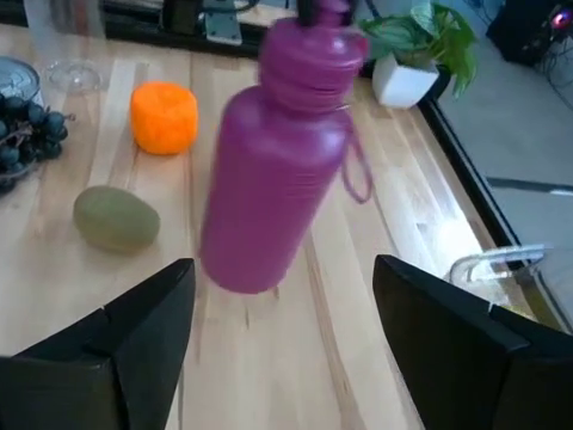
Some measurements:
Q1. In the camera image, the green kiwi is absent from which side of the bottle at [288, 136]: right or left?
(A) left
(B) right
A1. B

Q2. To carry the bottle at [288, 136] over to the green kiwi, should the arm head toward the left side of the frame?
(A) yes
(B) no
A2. A

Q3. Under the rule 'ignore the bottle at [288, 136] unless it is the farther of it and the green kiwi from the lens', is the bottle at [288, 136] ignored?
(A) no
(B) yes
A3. B

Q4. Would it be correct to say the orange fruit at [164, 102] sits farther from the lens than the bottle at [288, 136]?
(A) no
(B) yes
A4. B

